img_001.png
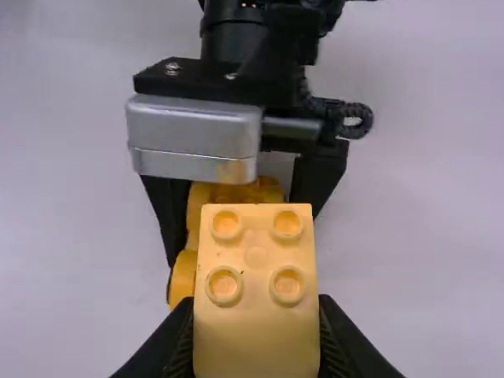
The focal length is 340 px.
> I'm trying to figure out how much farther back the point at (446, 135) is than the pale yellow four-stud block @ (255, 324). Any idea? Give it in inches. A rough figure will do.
About 7 inches
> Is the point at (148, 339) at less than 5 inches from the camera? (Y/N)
Y
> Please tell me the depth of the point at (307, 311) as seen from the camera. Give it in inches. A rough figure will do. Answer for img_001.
About 3 inches
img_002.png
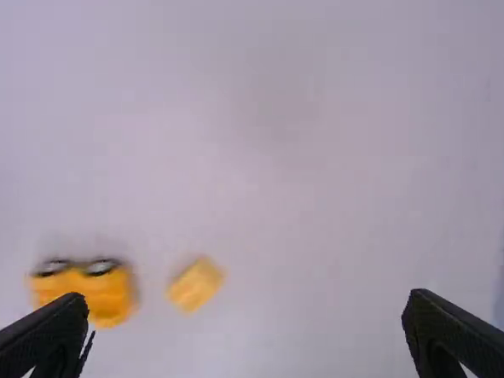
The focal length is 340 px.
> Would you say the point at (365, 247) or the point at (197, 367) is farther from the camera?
The point at (197, 367)
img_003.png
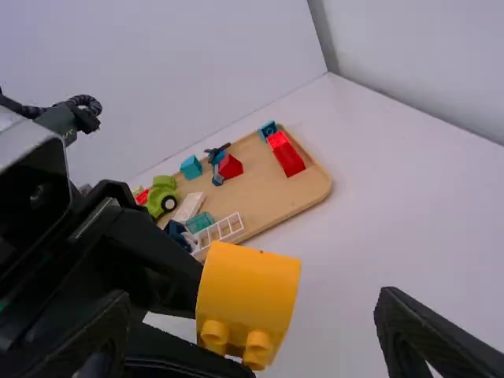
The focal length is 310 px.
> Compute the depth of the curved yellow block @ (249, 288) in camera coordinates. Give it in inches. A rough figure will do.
About 4 inches
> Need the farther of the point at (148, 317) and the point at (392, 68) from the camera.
The point at (392, 68)
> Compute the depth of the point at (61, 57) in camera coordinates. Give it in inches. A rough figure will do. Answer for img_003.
About 23 inches
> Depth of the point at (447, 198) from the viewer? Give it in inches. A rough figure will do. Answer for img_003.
About 13 inches
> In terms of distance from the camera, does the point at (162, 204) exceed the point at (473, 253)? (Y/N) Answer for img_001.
N
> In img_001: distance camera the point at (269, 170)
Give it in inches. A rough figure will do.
About 10 inches
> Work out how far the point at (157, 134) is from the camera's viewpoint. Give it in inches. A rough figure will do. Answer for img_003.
About 28 inches
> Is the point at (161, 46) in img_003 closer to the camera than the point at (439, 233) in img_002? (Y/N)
N
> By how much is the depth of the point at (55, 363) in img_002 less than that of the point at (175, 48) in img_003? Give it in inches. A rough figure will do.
21 inches
